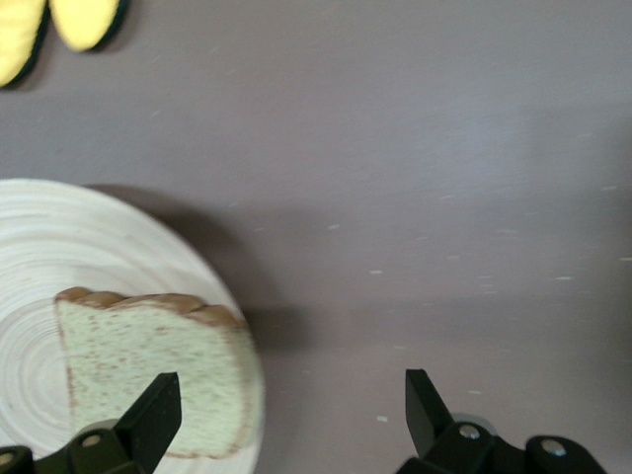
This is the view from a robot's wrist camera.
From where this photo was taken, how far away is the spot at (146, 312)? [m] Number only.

0.242

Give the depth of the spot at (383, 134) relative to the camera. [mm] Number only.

267

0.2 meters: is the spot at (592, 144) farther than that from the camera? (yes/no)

yes

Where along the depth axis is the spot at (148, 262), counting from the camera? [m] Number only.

0.251

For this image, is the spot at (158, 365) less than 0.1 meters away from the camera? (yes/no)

no

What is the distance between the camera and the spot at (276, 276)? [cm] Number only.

28.1

